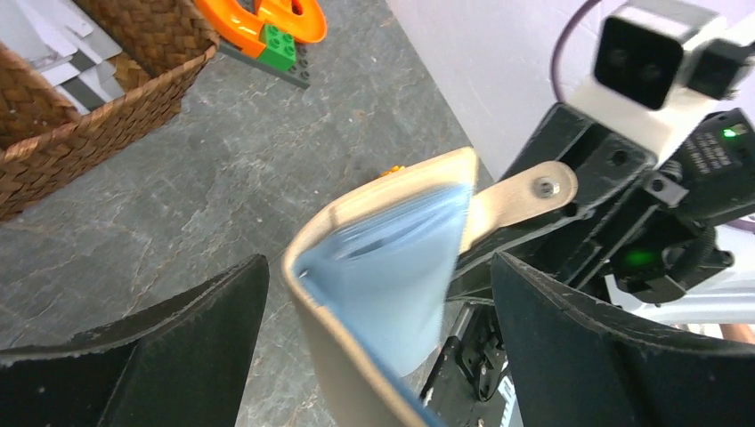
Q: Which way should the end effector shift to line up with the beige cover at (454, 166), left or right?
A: right
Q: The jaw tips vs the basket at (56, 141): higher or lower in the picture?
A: lower
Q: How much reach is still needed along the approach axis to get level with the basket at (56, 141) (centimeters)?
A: 4.9 cm
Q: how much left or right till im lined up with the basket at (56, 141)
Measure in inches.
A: left 5.5 in
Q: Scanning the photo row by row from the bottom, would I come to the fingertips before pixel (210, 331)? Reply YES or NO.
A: NO
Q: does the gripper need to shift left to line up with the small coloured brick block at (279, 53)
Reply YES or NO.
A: YES
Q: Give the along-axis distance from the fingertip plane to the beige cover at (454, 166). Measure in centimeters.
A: 2.0 cm
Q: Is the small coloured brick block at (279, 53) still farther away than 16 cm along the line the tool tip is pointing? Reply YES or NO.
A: YES
